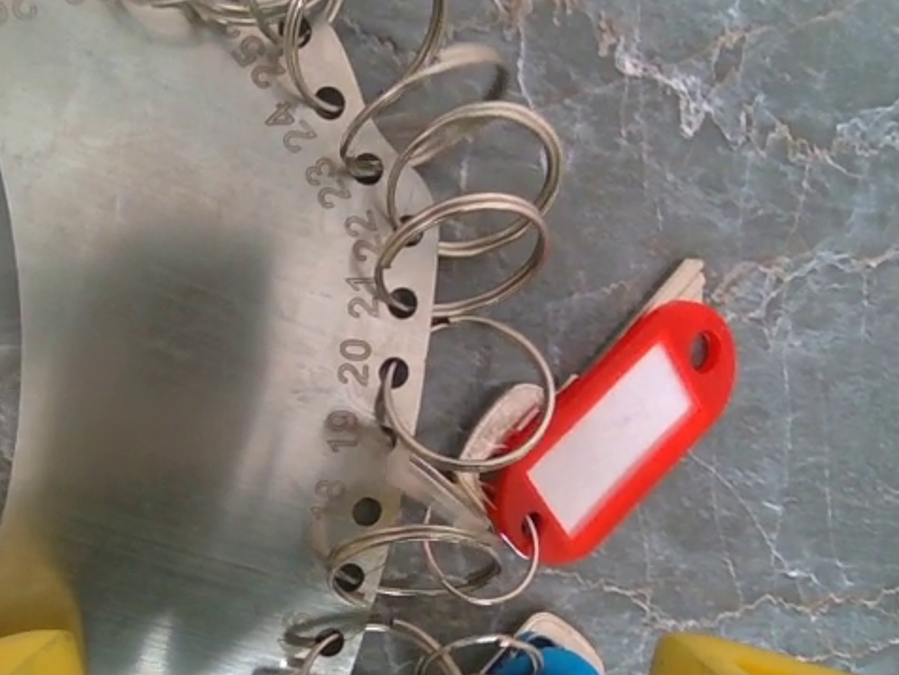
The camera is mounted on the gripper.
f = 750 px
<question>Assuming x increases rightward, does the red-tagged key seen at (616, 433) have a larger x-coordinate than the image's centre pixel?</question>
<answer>yes</answer>
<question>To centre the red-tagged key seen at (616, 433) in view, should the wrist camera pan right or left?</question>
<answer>right</answer>
